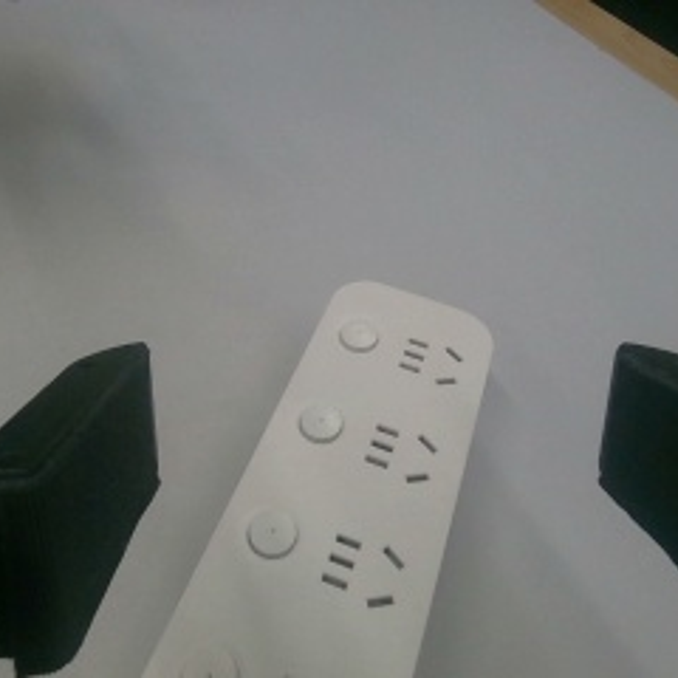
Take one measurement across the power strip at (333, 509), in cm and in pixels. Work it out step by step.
True size ~ 6.6 cm
Opposite edges: (249, 467), (439, 562)
Apparent size = sqrt((439 - 249)**2 + (562 - 467)**2) = 212 px
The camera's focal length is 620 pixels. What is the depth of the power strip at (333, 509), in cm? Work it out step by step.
Depth = focal length * true size / apparent size = 620 * 6.6 / 212 = 19.3 cm
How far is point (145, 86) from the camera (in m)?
0.398
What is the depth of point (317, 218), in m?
0.330
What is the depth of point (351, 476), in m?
0.201
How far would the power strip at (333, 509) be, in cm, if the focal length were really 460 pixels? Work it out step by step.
Depth = focal length * true size / apparent size = 460 * 6.6 / 212 = 14.3 cm
